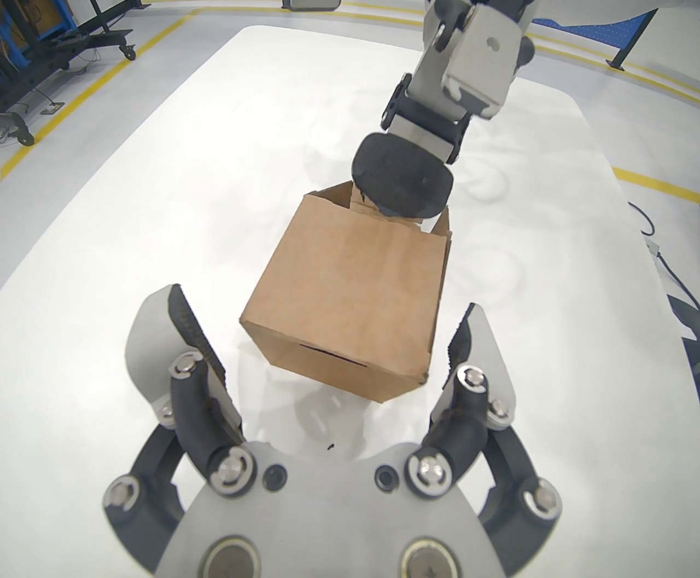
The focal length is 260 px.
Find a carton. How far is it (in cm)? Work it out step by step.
Position in the image: (343, 304)
Endpoints: (268, 264), (436, 312)
Apparent span = √((436 − 268)² + (312 − 264)²) = 175 px
Actual span ≈ 8.3 cm
Depth = focal length × actual span ÷ apparent span = 260 × 8.3 ÷ 175 = 12.3 cm
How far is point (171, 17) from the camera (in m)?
2.091
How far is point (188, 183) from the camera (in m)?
0.253
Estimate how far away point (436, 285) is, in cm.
12.8
